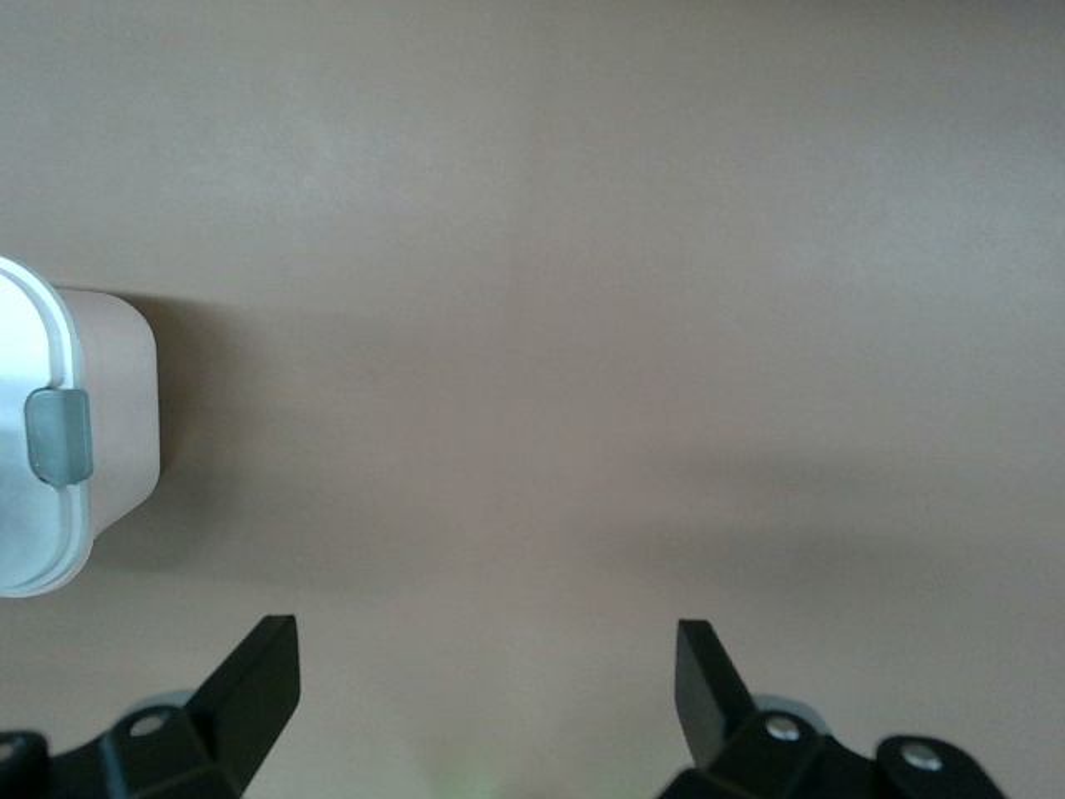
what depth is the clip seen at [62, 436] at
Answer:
It's about 41.9cm away.
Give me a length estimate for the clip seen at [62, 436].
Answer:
Maybe 6.6cm.
